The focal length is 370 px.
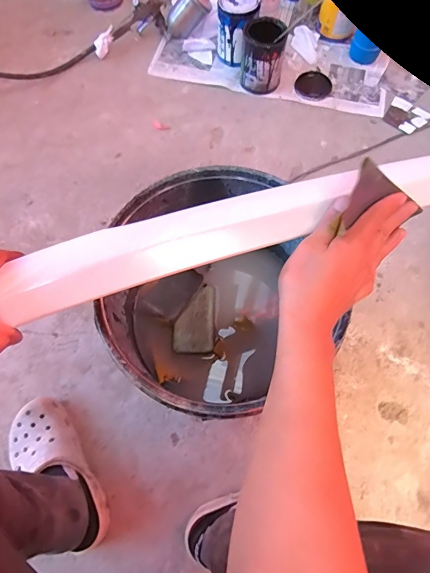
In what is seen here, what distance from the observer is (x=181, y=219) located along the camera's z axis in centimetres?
33.4

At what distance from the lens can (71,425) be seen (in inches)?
25.66

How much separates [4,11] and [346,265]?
1.288m

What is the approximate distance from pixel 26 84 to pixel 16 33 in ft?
0.767

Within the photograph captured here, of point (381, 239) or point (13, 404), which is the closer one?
point (381, 239)

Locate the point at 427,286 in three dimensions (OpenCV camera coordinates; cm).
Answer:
(43.7, -0.1, 76.6)

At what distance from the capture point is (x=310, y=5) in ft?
3.351

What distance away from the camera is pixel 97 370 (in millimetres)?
708

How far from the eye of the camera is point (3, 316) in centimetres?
30.5

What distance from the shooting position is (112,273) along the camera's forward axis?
320 millimetres

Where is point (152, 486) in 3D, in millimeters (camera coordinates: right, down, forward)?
(-107, 342, 636)

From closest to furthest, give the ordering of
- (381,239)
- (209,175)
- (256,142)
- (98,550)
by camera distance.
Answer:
(381,239) < (209,175) < (98,550) < (256,142)

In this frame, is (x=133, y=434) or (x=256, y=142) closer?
(x=133, y=434)

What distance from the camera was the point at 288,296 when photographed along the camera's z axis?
0.323 m

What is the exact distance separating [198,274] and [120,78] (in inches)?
28.07

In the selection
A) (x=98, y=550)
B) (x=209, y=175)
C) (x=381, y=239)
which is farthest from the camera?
(x=98, y=550)

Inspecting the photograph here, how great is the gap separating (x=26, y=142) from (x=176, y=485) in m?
0.828

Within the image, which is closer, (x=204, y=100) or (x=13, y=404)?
(x=13, y=404)

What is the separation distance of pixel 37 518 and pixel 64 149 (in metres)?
0.770

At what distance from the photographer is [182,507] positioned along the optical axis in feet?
2.054

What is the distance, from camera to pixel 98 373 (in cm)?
70.6

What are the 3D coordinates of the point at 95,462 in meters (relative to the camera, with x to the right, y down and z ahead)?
(-0.209, 0.307, 0.649)

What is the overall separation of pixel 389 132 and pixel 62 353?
904 millimetres
